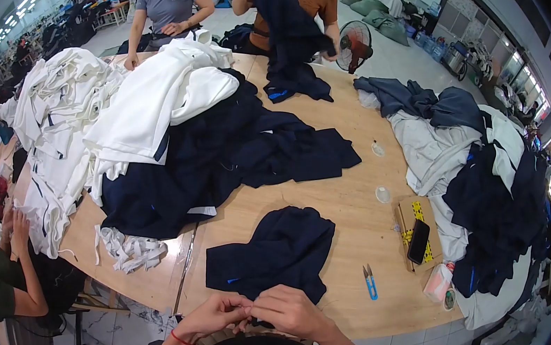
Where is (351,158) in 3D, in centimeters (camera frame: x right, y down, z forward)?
(28.0, -5.2, 76.0)

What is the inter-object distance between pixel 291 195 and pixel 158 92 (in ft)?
1.64

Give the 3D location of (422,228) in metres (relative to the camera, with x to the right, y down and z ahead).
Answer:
(0.543, 0.195, 0.633)

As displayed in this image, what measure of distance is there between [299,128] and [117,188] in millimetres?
608

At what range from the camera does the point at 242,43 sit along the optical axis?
5.628 ft

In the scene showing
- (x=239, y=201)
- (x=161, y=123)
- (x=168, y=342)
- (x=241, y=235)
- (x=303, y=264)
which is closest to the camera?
(x=168, y=342)

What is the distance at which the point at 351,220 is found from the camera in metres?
0.67

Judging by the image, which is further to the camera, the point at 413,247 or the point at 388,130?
the point at 388,130

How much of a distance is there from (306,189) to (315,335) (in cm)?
46.5

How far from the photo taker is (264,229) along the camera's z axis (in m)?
0.59

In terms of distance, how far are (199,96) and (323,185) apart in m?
0.48

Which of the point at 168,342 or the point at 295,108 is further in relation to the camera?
the point at 295,108

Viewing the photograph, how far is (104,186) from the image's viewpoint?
487 millimetres

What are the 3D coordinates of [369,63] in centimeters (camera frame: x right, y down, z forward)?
(148.2, -168.4, 281.0)

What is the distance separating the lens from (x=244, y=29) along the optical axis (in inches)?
65.65

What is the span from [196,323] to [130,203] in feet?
1.22

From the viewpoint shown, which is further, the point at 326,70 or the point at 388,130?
the point at 326,70

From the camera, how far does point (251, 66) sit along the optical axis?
991 millimetres

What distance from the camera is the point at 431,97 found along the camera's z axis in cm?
80.6

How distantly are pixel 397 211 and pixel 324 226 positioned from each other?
13.34 inches

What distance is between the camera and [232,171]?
628mm

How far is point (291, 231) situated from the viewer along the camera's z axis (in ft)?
1.87

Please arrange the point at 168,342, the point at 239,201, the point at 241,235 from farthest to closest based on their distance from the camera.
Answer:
the point at 239,201
the point at 241,235
the point at 168,342
